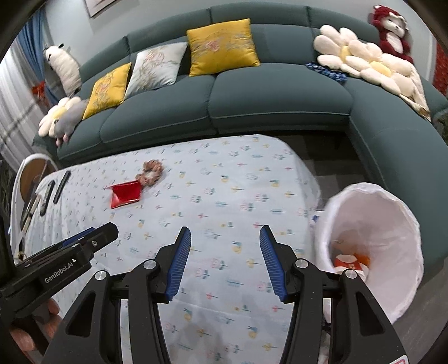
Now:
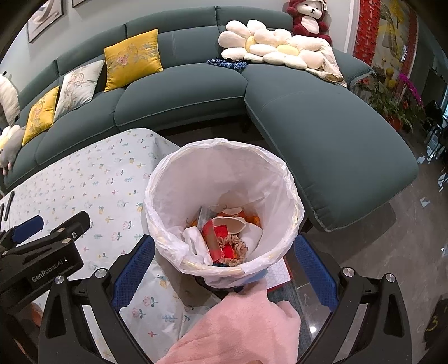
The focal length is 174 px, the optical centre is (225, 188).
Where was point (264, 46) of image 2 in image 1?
[359, 59]
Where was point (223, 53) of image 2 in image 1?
[319, 59]
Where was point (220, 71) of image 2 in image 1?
[323, 80]
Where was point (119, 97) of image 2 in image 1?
[212, 86]
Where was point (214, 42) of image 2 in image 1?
[309, 45]
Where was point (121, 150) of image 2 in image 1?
[252, 163]
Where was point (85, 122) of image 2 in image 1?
[170, 106]
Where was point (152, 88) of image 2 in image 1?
[254, 84]
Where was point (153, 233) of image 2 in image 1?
hidden
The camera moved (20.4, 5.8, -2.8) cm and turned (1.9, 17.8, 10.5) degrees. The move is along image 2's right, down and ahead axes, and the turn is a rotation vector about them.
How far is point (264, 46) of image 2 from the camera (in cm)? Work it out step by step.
Same point in image 1: (359, 59)
Lens distortion: too large to triangulate
Estimated depth ≈ 89.8 cm
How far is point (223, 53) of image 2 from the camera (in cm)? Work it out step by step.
Same point in image 1: (319, 59)
Lens distortion: too large to triangulate
Estimated depth ≈ 95.5 cm
